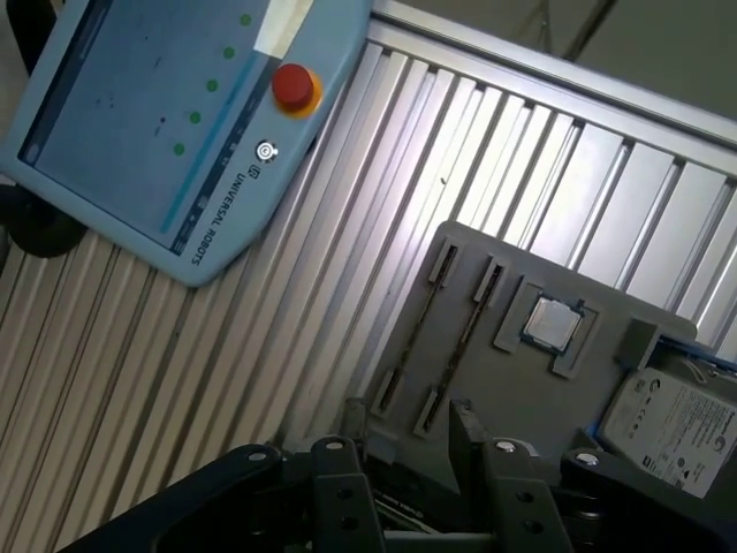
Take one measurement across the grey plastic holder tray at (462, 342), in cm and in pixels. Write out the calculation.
Actual size ≈ 16.9 cm
Opposite edges: (394, 330), (601, 418)
Apparent size = sqrt((601 - 394)^2 + (418 - 330)^2) = 225 px
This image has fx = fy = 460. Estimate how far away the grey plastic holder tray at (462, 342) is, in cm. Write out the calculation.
Distance from the camera = focal length * actual size / apparent size = 460 * 16.9 / 225 = 34.6 cm
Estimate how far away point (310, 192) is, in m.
0.366
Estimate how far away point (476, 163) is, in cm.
35.1
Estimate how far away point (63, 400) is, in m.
0.407
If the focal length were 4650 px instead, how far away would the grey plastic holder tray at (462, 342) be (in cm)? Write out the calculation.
Distance from the camera = focal length * actual size / apparent size = 4650 * 16.9 / 225 = 349.3 cm
